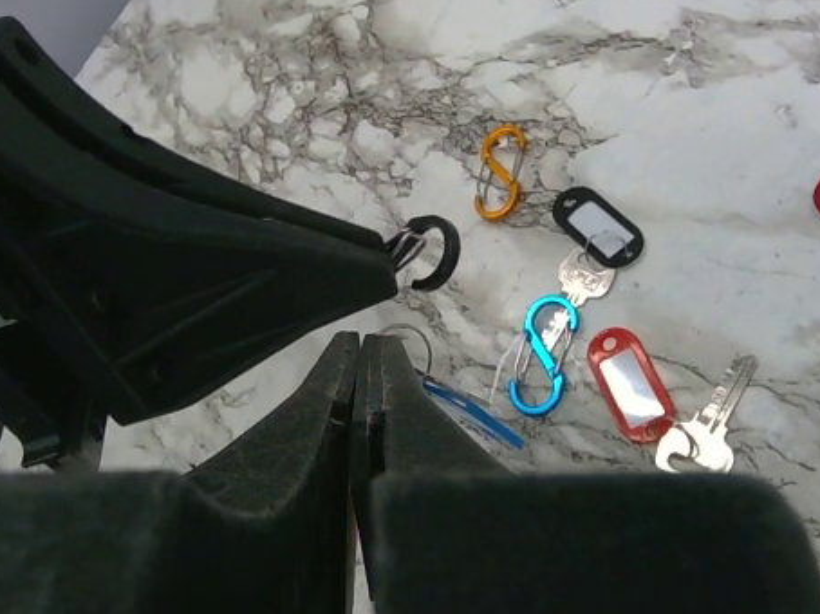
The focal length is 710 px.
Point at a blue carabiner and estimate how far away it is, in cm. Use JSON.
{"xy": [551, 363], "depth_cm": 29.4}
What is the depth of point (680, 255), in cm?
28.8
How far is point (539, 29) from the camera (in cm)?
37.6
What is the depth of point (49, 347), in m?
0.182
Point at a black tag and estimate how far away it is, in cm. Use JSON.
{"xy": [596, 226], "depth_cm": 31.0}
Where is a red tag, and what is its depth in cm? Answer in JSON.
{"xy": [640, 403], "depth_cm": 27.1}
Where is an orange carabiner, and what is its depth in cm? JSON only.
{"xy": [492, 168], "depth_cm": 35.2}
